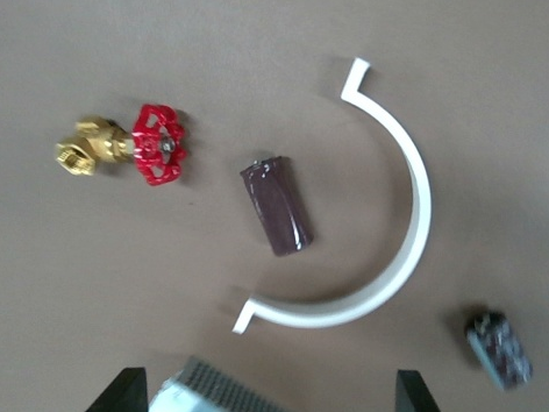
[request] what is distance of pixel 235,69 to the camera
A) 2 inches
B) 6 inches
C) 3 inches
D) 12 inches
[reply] D)
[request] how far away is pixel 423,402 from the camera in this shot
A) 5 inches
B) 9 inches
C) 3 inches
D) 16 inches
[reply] A)
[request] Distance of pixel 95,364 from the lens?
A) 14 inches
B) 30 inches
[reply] A)
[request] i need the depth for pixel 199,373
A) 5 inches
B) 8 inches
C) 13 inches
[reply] C)
